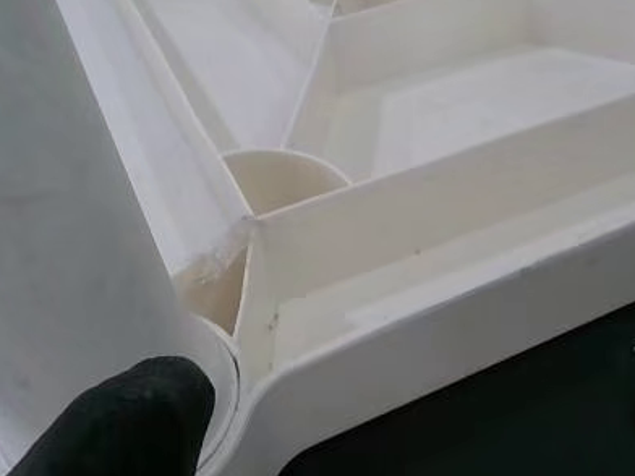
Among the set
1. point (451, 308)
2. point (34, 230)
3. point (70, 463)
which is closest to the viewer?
point (70, 463)

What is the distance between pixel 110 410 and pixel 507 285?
0.312 ft

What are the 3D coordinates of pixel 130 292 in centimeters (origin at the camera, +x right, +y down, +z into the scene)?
(-3.0, 0.9, 11.0)

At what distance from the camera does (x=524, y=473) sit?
14.8 centimetres

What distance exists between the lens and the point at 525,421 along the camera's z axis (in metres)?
0.159

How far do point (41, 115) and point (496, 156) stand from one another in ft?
0.401

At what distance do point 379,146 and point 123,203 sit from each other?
0.138 m

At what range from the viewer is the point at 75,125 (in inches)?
3.79

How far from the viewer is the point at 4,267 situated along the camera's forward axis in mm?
98

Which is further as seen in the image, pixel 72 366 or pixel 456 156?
pixel 456 156

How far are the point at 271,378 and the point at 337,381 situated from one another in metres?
0.016

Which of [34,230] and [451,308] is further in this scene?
[451,308]

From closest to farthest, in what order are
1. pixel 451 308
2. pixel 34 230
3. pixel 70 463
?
1. pixel 70 463
2. pixel 34 230
3. pixel 451 308

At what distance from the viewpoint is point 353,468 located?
0.158 m

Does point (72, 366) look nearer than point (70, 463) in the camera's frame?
No

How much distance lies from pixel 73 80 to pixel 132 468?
0.177 ft

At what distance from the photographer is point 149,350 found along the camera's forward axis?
0.113m

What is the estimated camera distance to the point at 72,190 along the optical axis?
0.097 meters

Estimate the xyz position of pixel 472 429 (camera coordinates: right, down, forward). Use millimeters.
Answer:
(39, 48, 160)

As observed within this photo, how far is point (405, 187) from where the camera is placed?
0.175 metres

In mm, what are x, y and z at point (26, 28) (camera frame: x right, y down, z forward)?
(-36, -26, 88)

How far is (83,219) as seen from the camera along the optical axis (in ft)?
0.327
